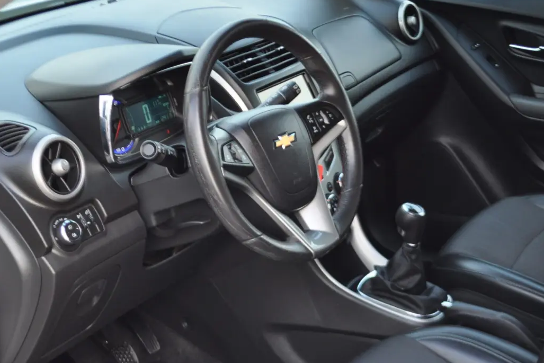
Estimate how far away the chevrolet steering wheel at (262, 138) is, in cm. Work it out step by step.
Edge pixels: (272, 18), (273, 260)
Physical size ≈ 36.8 cm
Apparent size = √((273 - 272)² + (260 - 18)²) = 242 px
Focal length ≈ 860 px
Depth = focal length × physical size / apparent size = 860 × 36.8 / 242 = 130.8 cm
